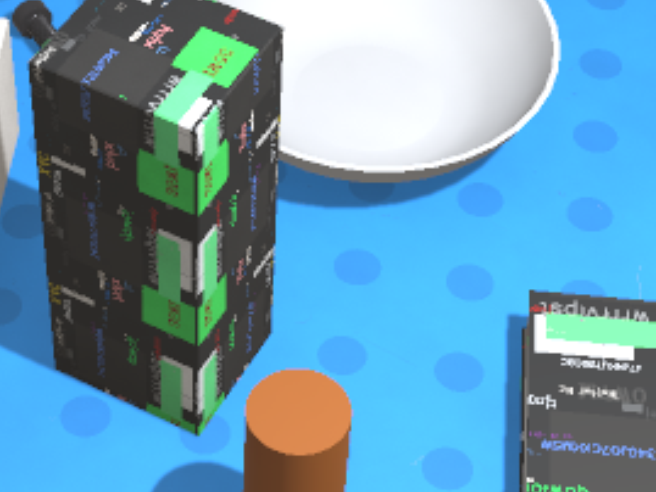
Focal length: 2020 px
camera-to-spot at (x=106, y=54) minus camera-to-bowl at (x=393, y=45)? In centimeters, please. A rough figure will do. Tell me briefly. Roughly -27 cm.
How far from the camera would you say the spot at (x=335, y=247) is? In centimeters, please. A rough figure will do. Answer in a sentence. It's 93 cm away.
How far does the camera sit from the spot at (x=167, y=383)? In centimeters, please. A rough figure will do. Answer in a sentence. The spot at (x=167, y=383) sits about 84 cm away.
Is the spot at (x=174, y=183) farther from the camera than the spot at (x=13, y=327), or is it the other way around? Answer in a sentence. The spot at (x=13, y=327) is more distant.
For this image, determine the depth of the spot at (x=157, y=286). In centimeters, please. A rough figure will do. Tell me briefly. 79 cm, roughly.
